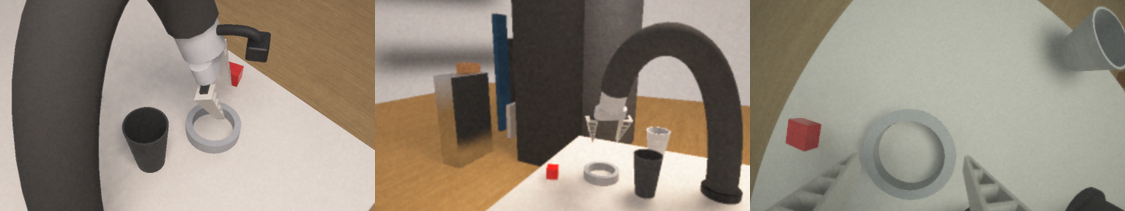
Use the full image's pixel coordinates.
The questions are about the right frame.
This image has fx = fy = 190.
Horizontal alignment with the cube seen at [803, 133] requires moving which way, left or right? Left, no doubt.
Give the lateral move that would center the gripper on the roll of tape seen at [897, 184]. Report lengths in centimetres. Around 2.3cm to the left.
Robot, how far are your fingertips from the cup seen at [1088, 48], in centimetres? 21.7cm away.
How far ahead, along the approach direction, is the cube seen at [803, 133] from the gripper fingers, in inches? 2.7in forward.
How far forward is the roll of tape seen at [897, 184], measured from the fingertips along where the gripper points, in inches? I'd say 2.6in.
